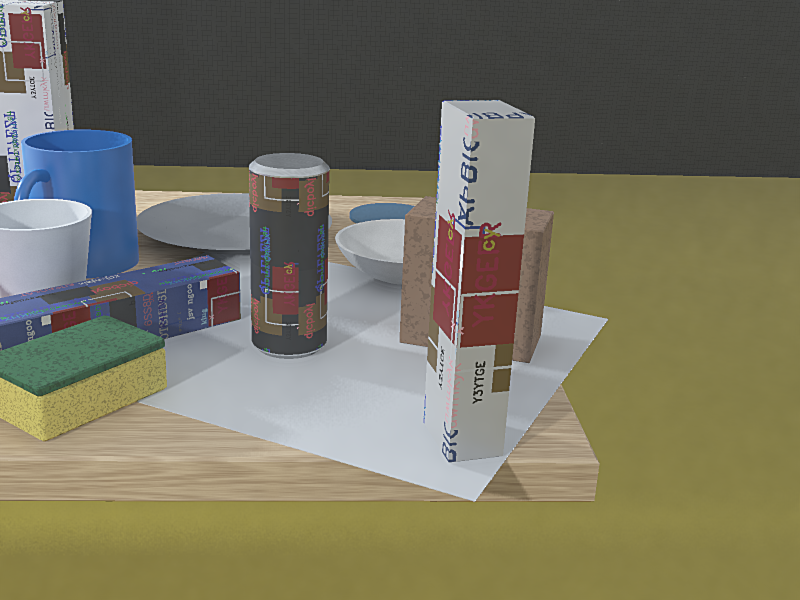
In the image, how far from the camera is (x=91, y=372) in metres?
0.552

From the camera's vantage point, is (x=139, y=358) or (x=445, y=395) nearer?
(x=445, y=395)

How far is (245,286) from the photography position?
781mm

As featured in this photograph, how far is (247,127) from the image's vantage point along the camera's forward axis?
3.758m

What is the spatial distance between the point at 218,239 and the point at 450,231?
1.378 feet

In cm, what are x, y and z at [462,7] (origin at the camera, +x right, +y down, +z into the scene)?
(24.2, -113.1, 366.6)

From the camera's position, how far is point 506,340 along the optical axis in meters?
0.517

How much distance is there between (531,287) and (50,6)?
1.640ft

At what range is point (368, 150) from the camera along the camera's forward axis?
3838 mm

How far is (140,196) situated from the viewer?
1018 mm

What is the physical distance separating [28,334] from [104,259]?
0.186 m

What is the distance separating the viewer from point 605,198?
3.607 metres

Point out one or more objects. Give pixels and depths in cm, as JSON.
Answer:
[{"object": "mug", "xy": [90, 187], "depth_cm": 75.8}, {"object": "cup", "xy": [42, 247], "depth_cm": 65.3}]

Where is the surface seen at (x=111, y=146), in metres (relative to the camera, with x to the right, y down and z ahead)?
(-0.250, -0.133, 0.822)

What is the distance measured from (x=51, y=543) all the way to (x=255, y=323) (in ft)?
3.372

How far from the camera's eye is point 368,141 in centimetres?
382.5

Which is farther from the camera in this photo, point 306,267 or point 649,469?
point 649,469

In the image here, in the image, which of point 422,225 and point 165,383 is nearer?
point 165,383
